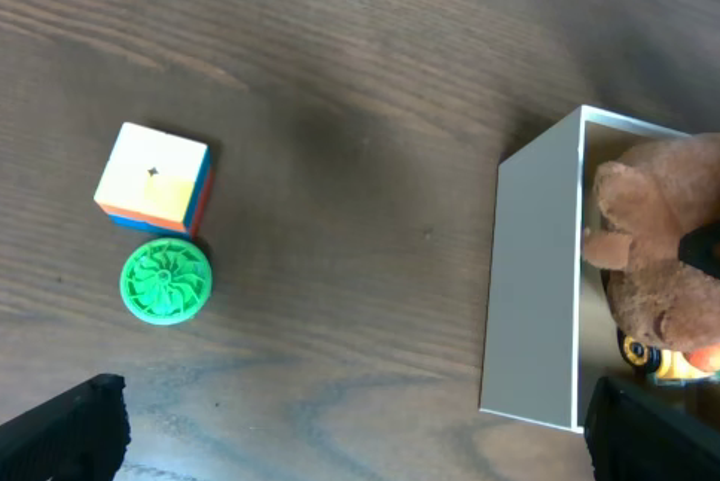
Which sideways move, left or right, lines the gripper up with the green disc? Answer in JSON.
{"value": "left"}

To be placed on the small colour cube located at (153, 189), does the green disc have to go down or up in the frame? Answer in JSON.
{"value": "up"}

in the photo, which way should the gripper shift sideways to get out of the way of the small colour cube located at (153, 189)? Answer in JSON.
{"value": "right"}

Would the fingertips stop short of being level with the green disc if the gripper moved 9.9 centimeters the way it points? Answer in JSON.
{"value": true}

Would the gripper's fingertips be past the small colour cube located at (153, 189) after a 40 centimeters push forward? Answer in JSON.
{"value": true}

